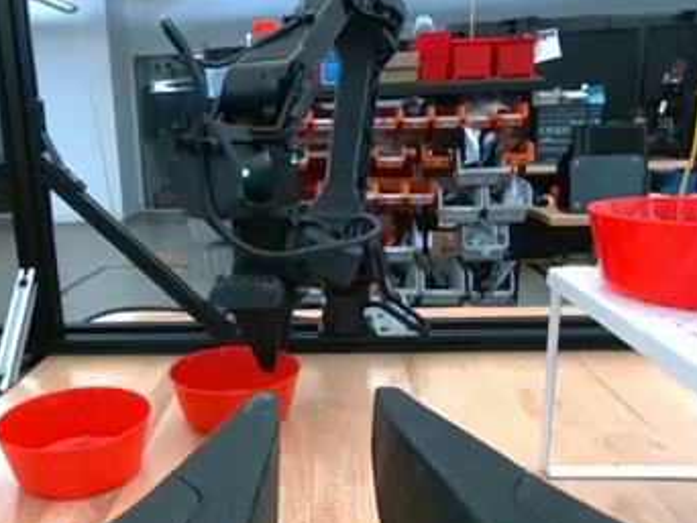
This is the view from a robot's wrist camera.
What's the depth to the red bowl at pixel (693, 251)? 12.9in.
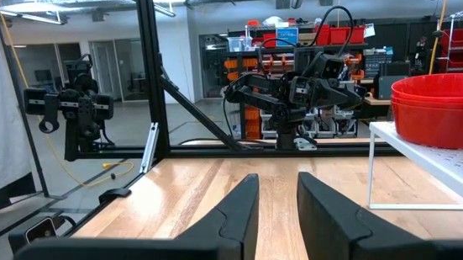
What's the depth to the glossy round red bowl at pixel (407, 102)? 13.0in.
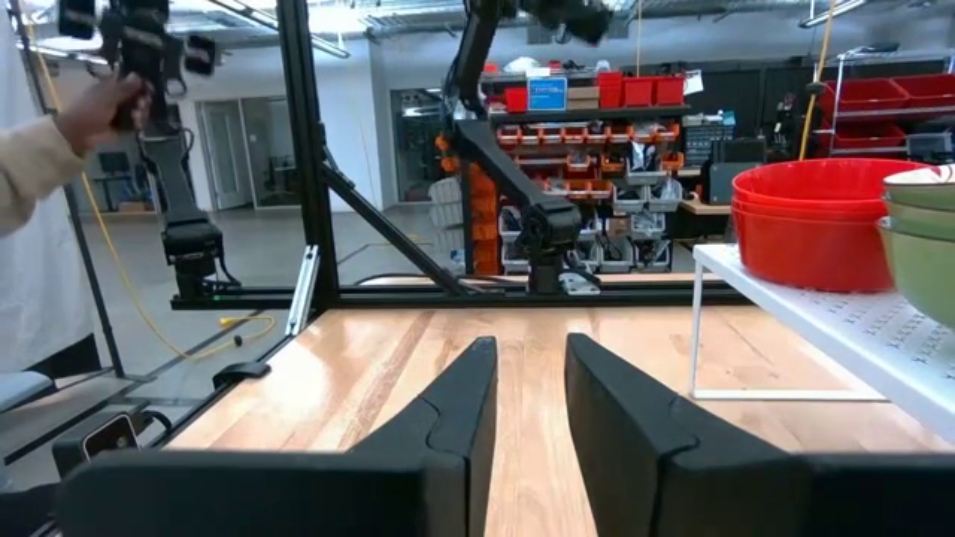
What's the depth to the red bowl at pixel (813, 254)? 11.6in.
